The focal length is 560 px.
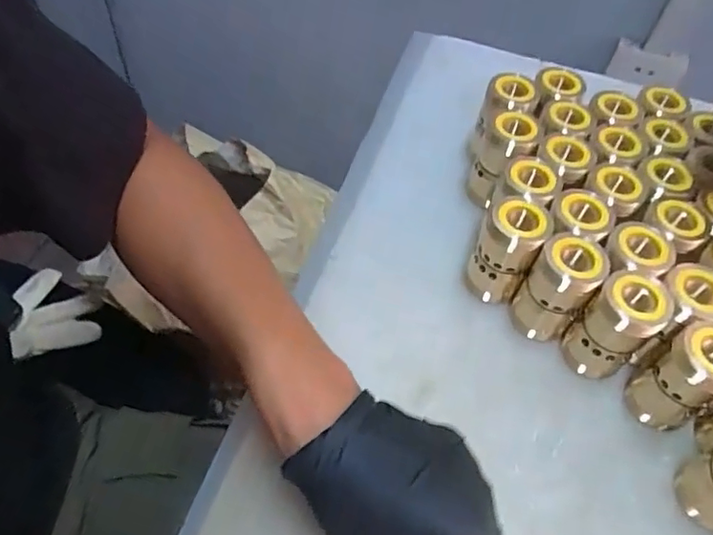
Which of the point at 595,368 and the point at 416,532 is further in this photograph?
the point at 595,368

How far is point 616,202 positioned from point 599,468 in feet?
0.582

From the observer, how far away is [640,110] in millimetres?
458

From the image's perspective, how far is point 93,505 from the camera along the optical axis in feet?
1.378

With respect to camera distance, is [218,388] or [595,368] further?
[218,388]

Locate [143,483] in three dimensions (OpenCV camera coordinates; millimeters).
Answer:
(-166, 169, 436)

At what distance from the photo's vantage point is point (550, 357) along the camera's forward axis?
0.390 m

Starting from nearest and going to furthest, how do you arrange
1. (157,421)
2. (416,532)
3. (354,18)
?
(416,532)
(157,421)
(354,18)

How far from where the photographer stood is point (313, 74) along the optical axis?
67.1cm

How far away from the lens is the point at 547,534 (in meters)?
0.317

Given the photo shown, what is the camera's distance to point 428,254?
0.466m

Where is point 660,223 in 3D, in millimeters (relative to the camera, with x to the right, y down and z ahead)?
(206, -30, 378)

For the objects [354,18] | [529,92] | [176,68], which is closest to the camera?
[529,92]

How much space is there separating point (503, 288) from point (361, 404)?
16.2cm

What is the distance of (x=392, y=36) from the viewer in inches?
21.99

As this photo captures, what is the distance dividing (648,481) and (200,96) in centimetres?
69.1

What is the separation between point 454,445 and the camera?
11.34 inches

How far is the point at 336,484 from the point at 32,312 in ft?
1.808

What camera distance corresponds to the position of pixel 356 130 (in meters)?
0.745

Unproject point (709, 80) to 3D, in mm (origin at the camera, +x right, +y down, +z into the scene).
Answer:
(491, -260, 774)

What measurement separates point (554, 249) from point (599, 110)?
167 millimetres

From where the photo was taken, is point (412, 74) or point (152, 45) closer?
point (412, 74)

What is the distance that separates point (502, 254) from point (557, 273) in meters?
0.038
